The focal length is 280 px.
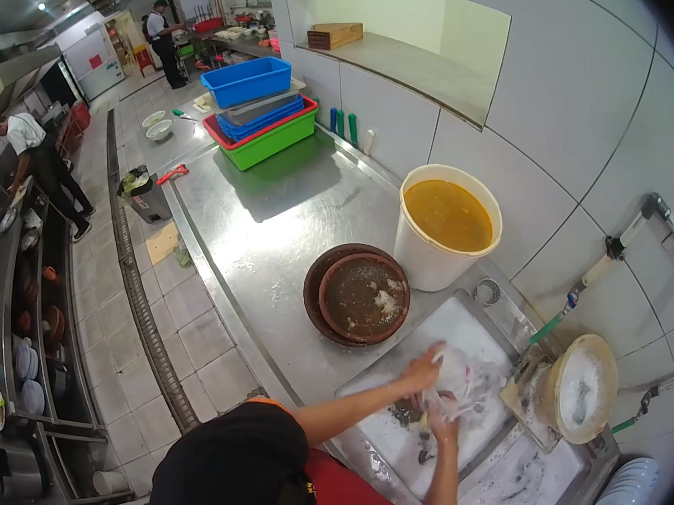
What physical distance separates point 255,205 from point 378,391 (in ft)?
2.274

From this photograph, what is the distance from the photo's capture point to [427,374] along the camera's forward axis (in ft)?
1.611

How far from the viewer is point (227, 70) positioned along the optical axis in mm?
801

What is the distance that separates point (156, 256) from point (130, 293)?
13.96 inches

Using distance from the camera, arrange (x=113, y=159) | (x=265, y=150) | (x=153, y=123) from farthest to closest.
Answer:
(x=113, y=159) → (x=153, y=123) → (x=265, y=150)

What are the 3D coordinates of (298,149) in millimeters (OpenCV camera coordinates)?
(-144, -404, 1031)

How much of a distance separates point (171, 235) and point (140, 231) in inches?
15.44

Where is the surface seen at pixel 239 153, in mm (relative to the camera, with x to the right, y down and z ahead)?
(-346, -362, 920)

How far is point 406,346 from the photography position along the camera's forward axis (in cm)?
69.9

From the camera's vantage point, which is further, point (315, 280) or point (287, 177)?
point (287, 177)

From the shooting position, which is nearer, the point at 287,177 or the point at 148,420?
the point at 287,177

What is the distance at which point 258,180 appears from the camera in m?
0.952

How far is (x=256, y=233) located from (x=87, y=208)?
274.3 centimetres

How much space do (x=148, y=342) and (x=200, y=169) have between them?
4.175 ft

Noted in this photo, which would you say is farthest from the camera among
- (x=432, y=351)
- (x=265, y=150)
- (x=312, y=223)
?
(x=265, y=150)

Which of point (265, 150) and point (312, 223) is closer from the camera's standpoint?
point (312, 223)

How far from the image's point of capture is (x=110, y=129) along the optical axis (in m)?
2.938

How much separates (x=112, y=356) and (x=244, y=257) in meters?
1.576

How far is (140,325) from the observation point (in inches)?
59.95

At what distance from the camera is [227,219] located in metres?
0.868

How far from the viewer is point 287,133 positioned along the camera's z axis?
0.962 m

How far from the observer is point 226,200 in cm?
90.7

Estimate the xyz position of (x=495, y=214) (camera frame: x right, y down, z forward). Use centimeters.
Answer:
(35.7, -8.7, 54.8)
